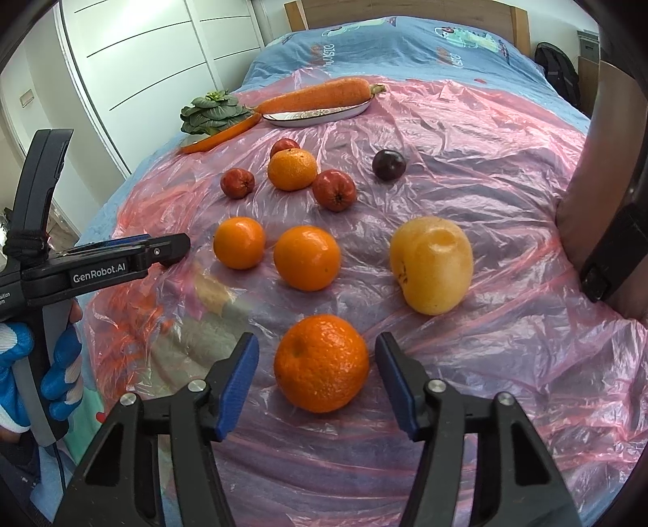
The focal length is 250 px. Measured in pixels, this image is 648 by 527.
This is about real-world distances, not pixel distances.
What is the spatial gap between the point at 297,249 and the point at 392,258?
0.175 ft

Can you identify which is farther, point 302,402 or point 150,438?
point 302,402

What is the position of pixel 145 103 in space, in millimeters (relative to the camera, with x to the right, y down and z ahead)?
(-720, -710, 678)

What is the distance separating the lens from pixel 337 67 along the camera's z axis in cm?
66.6

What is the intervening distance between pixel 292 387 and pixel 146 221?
254mm

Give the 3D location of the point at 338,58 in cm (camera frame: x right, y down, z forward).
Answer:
(9.1, -86.5, 73.4)

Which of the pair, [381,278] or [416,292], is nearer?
[416,292]

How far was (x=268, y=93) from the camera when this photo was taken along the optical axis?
1.470 feet

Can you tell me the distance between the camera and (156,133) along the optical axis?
79.3 cm

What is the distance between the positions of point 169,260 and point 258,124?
30.7 centimetres

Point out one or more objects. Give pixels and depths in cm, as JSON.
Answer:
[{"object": "bumpy orange", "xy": [321, 363], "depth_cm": 9.6}]

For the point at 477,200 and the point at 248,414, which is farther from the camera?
the point at 477,200

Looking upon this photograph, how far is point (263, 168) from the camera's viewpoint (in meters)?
0.25

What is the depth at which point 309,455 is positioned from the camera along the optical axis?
0.09 meters

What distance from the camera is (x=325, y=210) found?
0.19 meters

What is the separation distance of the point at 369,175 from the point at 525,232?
5.33 inches

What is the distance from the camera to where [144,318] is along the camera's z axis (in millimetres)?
162

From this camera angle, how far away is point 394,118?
9.84 inches
